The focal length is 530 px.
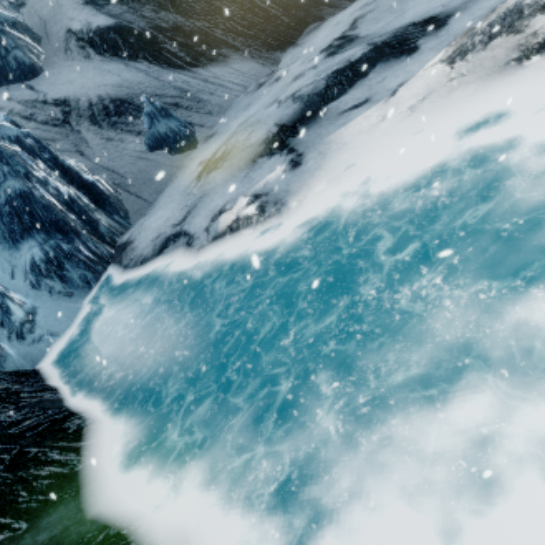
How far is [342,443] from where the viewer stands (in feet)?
14.5

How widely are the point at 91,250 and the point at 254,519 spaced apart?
9.58 m

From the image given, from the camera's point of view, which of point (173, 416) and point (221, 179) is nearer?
point (173, 416)

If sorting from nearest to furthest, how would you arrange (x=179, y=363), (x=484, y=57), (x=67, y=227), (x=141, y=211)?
(x=179, y=363) < (x=484, y=57) < (x=67, y=227) < (x=141, y=211)

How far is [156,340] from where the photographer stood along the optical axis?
26.4ft

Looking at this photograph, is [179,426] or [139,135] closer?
[179,426]

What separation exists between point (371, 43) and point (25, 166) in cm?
913

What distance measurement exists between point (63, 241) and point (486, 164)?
957cm

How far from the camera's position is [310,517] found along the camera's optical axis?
156 inches

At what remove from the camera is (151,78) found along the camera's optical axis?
58.6 feet

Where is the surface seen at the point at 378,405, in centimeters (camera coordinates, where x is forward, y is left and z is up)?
(452, -81, -105)

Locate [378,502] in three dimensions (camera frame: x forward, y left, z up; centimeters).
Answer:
(382, -67, -153)

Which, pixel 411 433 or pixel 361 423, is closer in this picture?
pixel 411 433

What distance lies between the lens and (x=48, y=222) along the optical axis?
41.0ft

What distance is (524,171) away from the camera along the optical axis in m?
5.80

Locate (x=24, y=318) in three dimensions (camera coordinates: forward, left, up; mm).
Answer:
(10491, 5226, -968)

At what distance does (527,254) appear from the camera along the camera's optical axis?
4.95m

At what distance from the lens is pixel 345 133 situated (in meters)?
9.35

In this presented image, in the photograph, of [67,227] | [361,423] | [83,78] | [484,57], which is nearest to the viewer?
[361,423]

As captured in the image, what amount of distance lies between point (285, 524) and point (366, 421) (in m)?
1.01

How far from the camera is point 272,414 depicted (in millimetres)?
5136

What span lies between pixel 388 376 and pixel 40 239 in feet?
33.4

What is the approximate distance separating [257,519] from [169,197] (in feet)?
33.6
